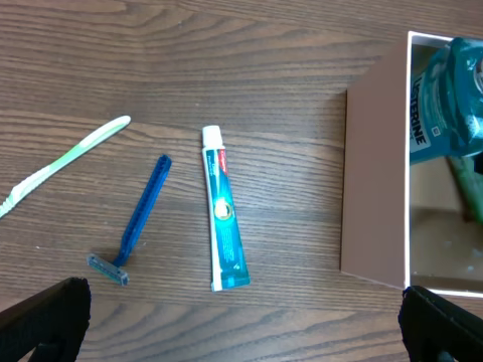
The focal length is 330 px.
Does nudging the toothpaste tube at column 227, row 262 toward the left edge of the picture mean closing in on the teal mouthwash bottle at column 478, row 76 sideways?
no
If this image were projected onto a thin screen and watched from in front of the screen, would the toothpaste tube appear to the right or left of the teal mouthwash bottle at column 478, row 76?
left
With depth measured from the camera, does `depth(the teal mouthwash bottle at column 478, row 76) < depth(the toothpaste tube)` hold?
yes
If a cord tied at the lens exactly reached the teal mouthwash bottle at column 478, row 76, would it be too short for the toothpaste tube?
yes
